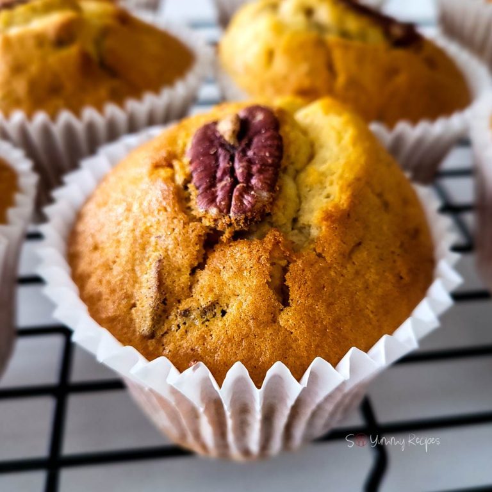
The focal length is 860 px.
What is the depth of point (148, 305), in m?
0.148
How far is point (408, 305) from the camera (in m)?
0.152
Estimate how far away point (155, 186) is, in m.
0.154
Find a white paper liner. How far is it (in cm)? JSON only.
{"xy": [237, 397], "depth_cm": 14.4}
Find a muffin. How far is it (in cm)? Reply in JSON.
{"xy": [254, 241], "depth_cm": 14.7}
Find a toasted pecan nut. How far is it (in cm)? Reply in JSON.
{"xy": [236, 166], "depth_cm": 15.1}
